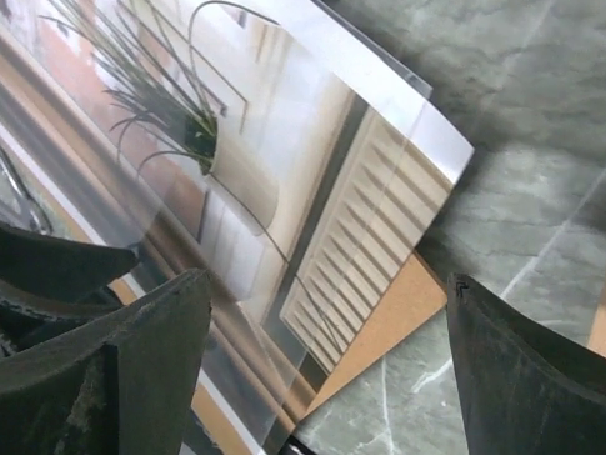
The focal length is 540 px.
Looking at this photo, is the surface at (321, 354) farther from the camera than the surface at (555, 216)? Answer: Yes.
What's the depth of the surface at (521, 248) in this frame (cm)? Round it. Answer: 17 centimeters.
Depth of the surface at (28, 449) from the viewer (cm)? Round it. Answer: 7 centimeters.
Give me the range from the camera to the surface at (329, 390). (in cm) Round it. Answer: 27 centimeters.
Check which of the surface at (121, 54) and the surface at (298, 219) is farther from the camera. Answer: The surface at (121, 54).
